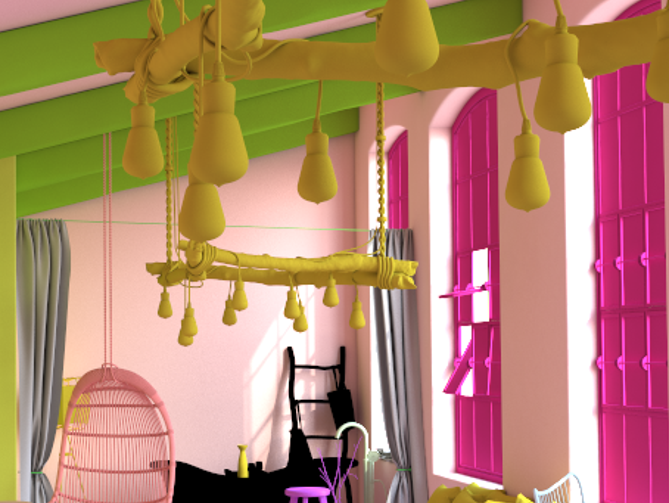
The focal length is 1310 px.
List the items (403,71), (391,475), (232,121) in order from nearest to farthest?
(403,71)
(232,121)
(391,475)

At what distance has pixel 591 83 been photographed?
329 inches

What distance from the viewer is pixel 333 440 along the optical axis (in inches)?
501

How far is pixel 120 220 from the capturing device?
40.6ft

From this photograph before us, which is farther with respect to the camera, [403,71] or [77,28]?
[77,28]

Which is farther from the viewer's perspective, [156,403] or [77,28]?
[156,403]

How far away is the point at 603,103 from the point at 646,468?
7.36ft

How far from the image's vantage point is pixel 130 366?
40.3ft

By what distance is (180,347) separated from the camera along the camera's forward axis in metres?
12.4

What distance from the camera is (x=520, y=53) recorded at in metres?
3.07

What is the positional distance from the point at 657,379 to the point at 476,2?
2872mm

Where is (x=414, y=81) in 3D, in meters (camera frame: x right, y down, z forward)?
(0.19, -0.41, 3.24)

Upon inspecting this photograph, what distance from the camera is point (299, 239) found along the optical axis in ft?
42.0

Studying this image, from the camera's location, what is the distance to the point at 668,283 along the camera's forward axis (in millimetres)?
6996

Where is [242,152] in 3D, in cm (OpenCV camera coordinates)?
(-16, -17, 223)

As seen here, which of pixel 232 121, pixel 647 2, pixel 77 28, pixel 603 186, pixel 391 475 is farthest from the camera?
pixel 391 475

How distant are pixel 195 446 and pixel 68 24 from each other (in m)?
6.88

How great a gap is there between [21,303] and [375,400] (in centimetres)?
371

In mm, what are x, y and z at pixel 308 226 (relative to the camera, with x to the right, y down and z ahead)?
(-257, -243, 12831)

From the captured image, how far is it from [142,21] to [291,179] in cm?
660

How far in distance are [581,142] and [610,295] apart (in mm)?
980

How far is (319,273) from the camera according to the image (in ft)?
27.8
